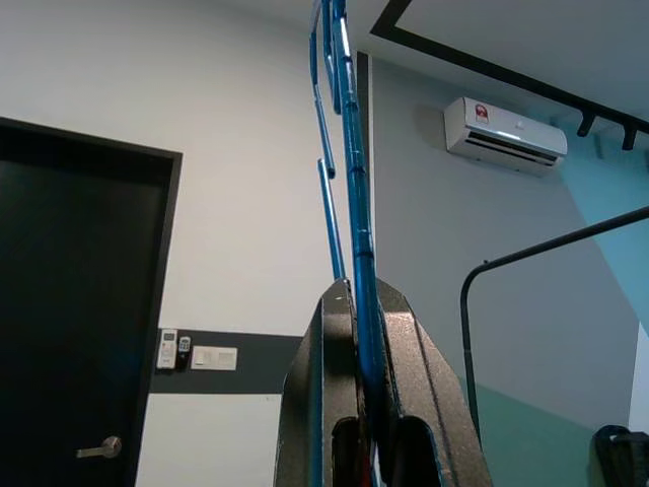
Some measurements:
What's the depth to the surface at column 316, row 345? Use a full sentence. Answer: The surface at column 316, row 345 sits 78 millimetres from the camera.
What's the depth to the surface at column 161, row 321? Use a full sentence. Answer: The surface at column 161, row 321 sits 1246 millimetres from the camera.
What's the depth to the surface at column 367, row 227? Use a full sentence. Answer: The surface at column 367, row 227 sits 83 millimetres from the camera.
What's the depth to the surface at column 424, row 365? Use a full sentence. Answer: The surface at column 424, row 365 sits 73 millimetres from the camera.
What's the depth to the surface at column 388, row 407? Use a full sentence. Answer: The surface at column 388, row 407 sits 67 millimetres from the camera.
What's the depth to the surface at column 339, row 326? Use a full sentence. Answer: The surface at column 339, row 326 sits 81 millimetres from the camera.
